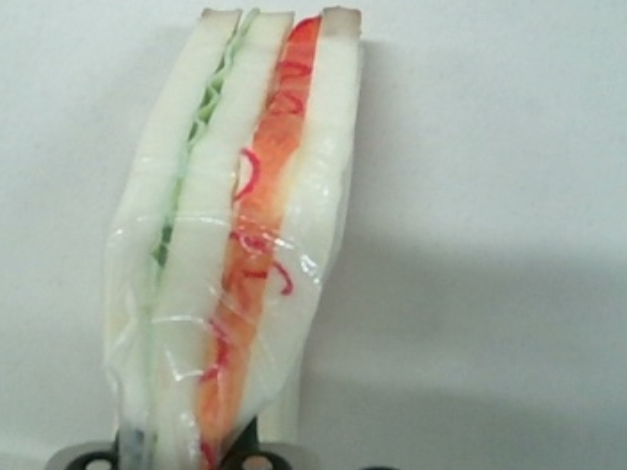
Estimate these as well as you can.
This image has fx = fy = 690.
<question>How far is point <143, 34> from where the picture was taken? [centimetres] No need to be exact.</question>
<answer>Close to 22cm.</answer>
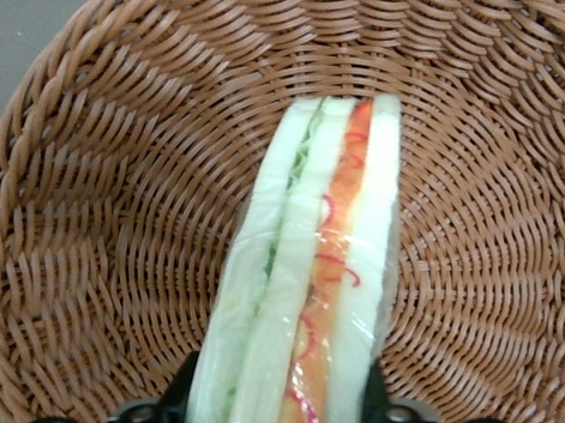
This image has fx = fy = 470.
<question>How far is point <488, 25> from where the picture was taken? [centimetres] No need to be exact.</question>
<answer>Close to 18cm.</answer>
